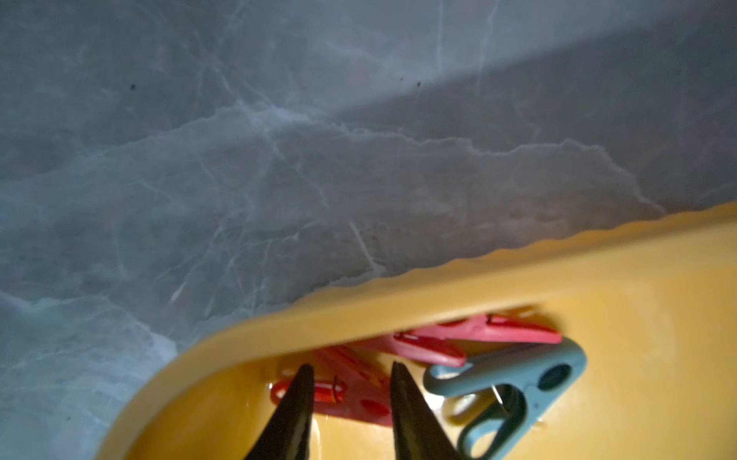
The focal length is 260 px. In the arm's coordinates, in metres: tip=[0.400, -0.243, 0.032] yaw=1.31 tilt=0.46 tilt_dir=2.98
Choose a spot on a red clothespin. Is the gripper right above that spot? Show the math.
Red clothespin: pixel (358, 395)
Spot straight below the gripper: (357, 376)
Offset right in the picture ≈ 0.000 m
Offset up in the picture ≈ -0.006 m
Picture right, in the arm's axes = (cos(yaw), sin(yaw)) = (cos(1.31), sin(1.31)) = (0.258, 0.966)
Picture up, in the arm's axes = (-sin(yaw), cos(yaw)) = (-0.966, 0.258)
Move = offset right × picture right + offset up × picture up = 0.000 × (0.258, 0.966) + (-0.006) × (-0.966, 0.258) = (0.006, -0.002) m
Goal = tip + move = (0.400, -0.243) + (0.006, -0.002) = (0.406, -0.245) m
Length of the move = √(0.006² + (-0.002)²) = 0.006 m
Lined up (within 0.02 m)? 0.006 < 0.02, so yes
